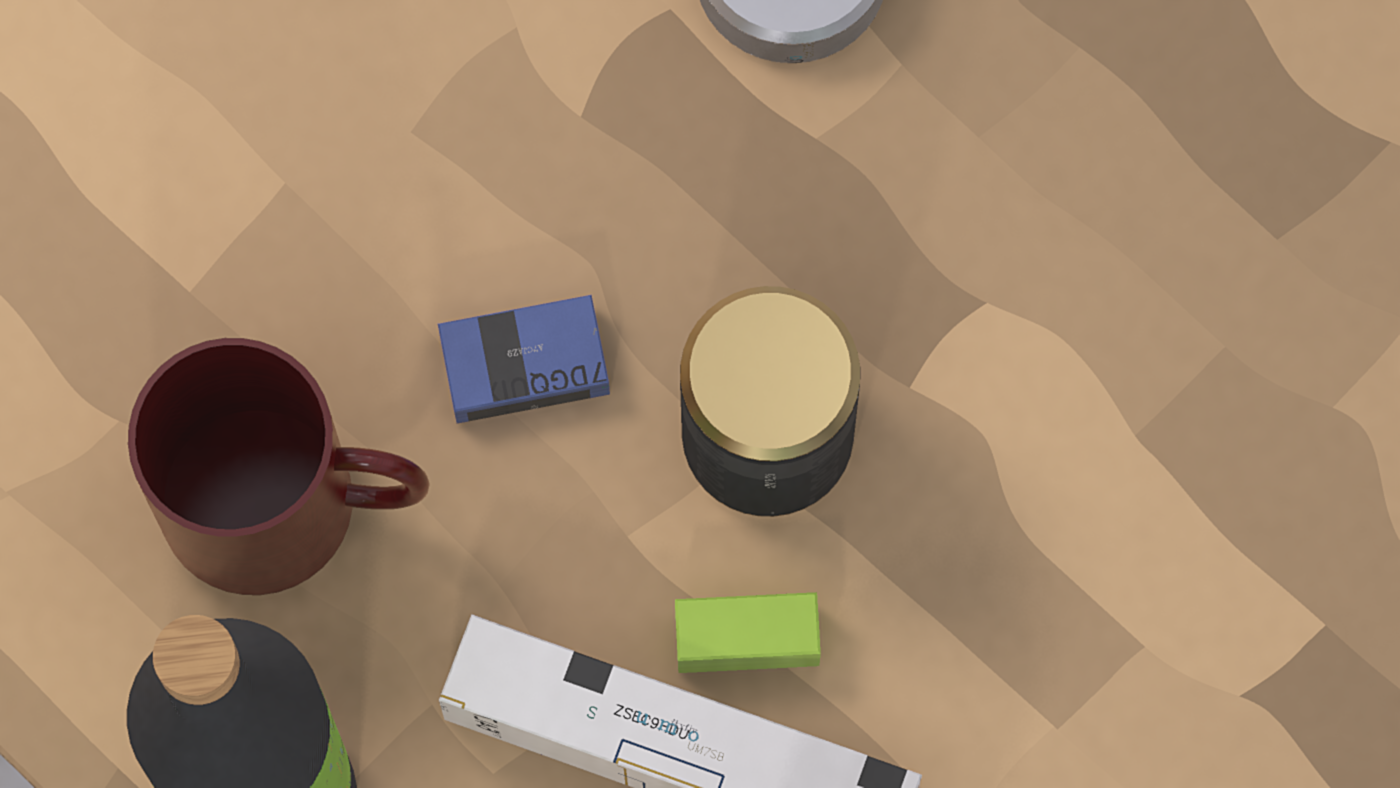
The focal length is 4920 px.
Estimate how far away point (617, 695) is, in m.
2.04
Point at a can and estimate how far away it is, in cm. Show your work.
Location: (769, 400)
Edge pixels: (681, 401), (857, 401)
Size in pixels = 857 - 681 = 176 px
Physical size ~ 7.2 cm
Distance from the camera = focal length * physical size / size in pixels = 4920 * 7.2 / 176 = 201.3 cm
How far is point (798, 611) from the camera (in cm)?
207.0
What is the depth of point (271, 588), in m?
2.09
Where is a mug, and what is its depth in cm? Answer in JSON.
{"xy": [250, 465], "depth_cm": 211.2}
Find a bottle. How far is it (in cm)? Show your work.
Location: (232, 711)
Edge pixels: (128, 701), (325, 701)
Size in pixels = 325 - 128 = 197 px
Physical size ~ 7.5 cm
Distance from the camera = focal length * physical size / size in pixels = 4920 * 7.5 / 197 = 187.3 cm
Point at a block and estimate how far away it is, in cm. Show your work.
Location: (747, 632)
Edge pixels: (677, 636), (818, 629)
Size in pixels = sqrt((818 - 677)**2 + (636 - 629)**2) = 141 px
Physical size ~ 5.9 cm
Distance from the camera = focal length * physical size / size in pixels = 4920 * 5.9 / 141 = 205.9 cm
